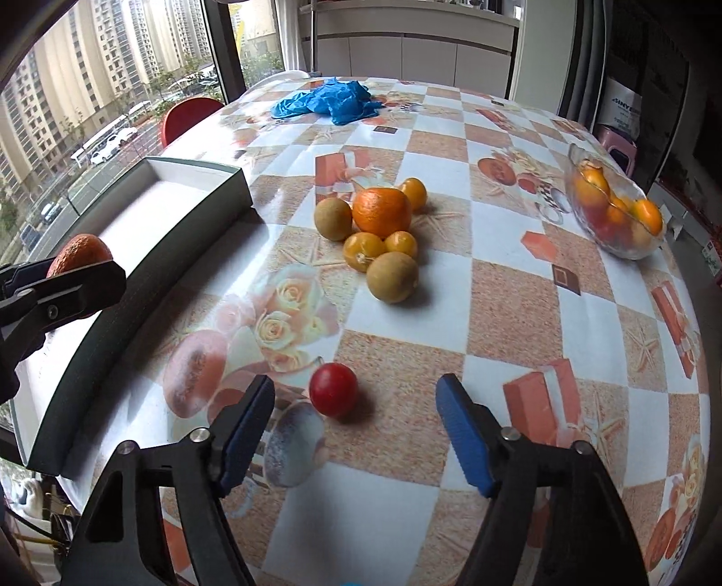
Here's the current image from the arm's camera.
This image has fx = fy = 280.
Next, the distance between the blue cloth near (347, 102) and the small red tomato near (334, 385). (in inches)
13.2

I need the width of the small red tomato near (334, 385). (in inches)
0.8

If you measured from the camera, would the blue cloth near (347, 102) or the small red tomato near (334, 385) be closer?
small red tomato

